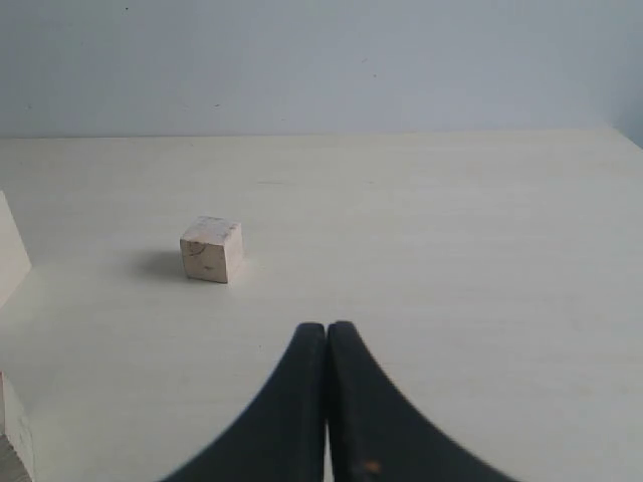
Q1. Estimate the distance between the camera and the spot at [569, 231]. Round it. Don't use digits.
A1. forty-eight centimetres

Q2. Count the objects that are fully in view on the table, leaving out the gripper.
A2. There is one object fully in view on the table.

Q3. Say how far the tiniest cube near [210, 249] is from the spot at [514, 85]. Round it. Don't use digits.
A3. forty-six centimetres

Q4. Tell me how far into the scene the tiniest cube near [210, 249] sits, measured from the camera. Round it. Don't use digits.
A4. forty centimetres

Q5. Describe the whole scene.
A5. A pale, wood-toned tabletop fills most of the view, with a plain light wall behind it. A small pale block sits left of center, and parts of other light-colored objects show at the left edge. Dark gripper fingers point up from the bottom of the photo.

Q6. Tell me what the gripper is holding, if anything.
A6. Nothing.

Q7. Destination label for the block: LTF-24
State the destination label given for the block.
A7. LTF-24

